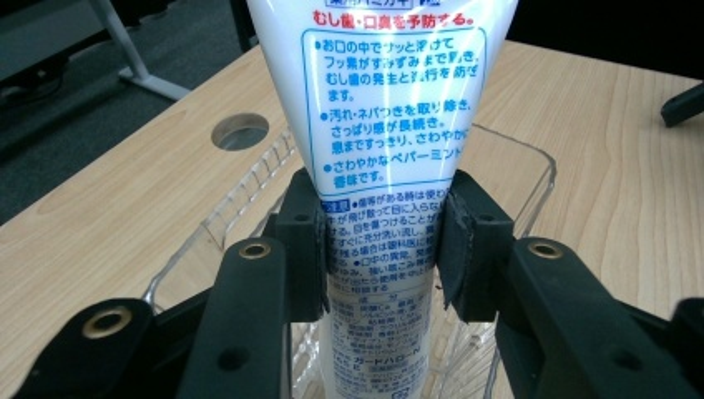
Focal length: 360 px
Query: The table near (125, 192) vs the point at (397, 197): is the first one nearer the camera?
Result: no
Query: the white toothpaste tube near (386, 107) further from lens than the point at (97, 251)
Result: no
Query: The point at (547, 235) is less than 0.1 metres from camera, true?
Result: no
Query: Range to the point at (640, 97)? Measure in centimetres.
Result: 31.6 centimetres
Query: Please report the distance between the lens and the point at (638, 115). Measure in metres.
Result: 0.301 metres
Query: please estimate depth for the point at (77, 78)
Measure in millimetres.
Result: 1543 millimetres
